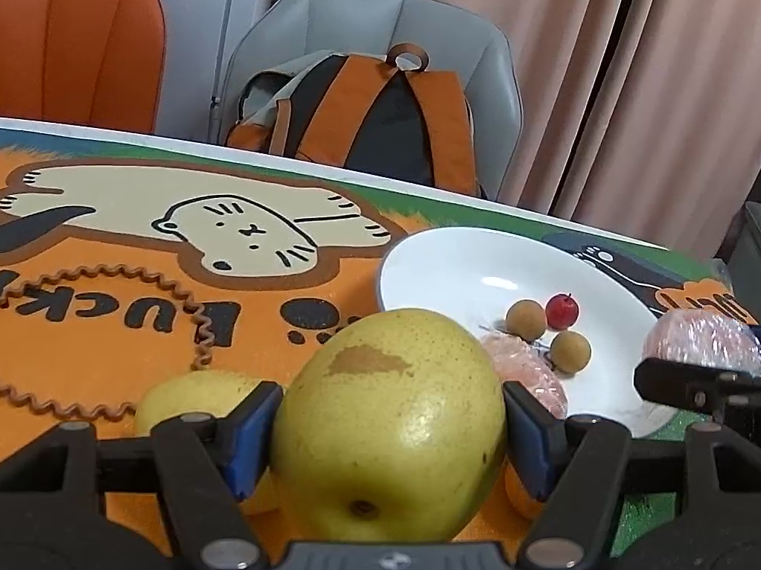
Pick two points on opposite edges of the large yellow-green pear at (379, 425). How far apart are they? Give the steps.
Real size: about 5.3 cm
Endpoints: (273, 424), (505, 428)
Size in the image = sqrt((505 - 273)^2 + (428 - 424)^2) = 232 px
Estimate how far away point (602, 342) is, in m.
0.375
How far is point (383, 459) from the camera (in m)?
0.105
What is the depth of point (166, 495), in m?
0.072
